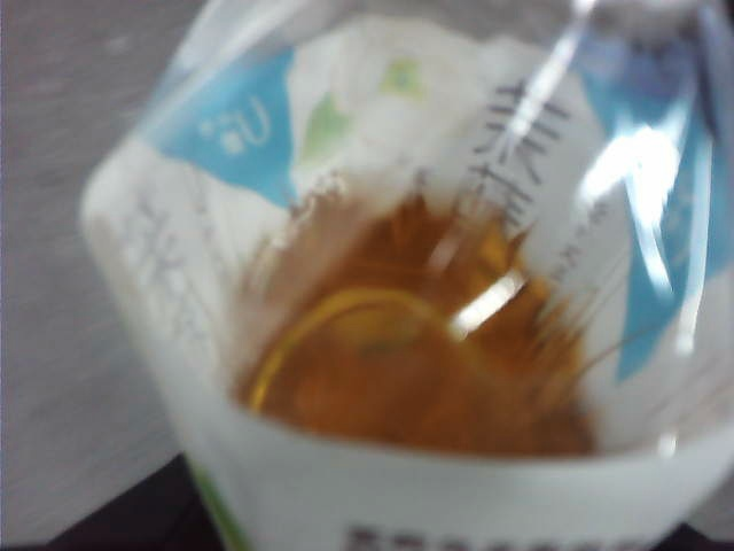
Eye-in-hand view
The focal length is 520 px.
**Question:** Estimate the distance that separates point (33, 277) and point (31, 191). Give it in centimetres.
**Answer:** 7.2 centimetres

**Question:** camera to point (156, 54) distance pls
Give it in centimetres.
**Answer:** 41.1 centimetres

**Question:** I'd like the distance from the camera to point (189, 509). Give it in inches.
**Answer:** 3.0 inches

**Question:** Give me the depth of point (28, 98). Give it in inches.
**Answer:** 16.7 inches

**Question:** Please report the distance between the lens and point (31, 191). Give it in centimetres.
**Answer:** 39.3 centimetres

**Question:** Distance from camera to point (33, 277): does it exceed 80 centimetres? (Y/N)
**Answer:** N

